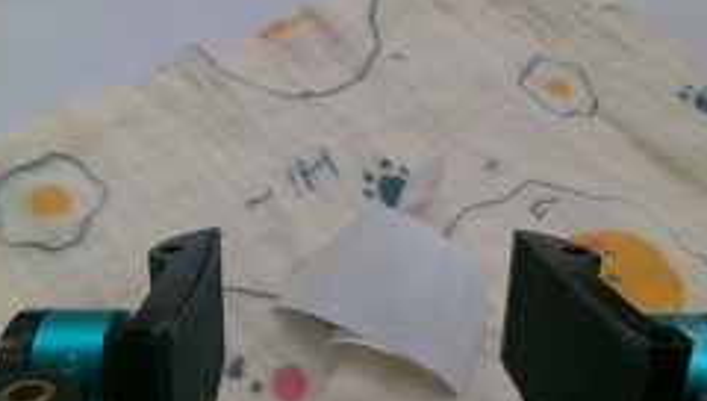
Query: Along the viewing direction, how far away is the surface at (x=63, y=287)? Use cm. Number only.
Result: 14.1
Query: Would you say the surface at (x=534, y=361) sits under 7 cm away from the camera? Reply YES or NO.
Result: NO
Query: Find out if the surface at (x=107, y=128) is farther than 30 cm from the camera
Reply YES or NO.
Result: NO
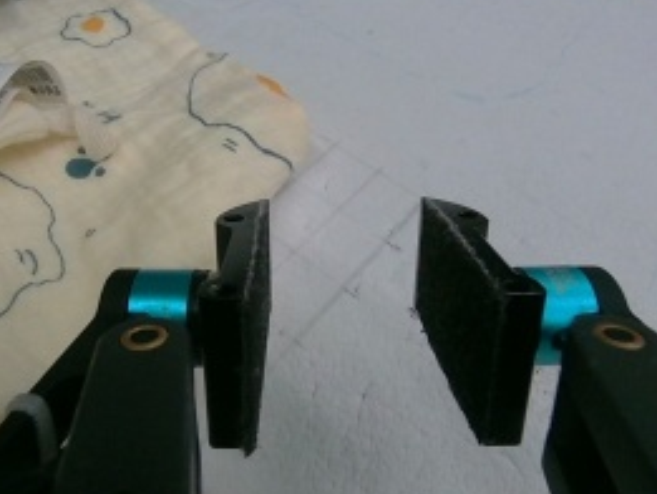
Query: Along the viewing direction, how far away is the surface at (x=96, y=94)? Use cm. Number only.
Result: 20.5
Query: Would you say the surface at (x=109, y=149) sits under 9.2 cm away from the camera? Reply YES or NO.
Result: NO
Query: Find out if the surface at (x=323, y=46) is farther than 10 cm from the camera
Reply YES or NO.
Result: YES
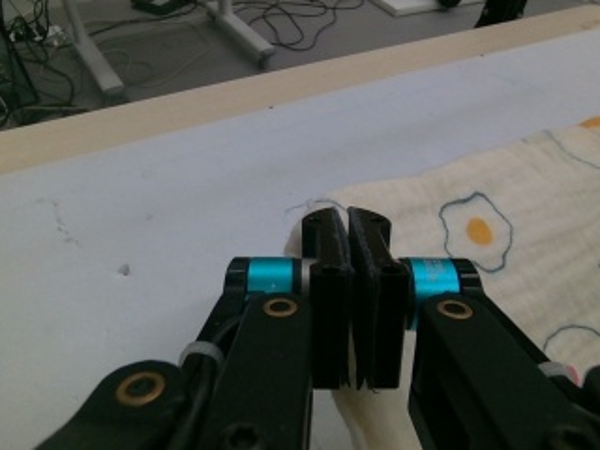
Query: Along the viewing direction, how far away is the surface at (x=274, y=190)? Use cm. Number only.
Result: 22.7
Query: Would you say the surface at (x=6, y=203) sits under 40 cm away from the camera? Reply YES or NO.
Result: YES
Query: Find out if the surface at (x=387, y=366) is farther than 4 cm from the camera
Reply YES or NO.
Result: YES
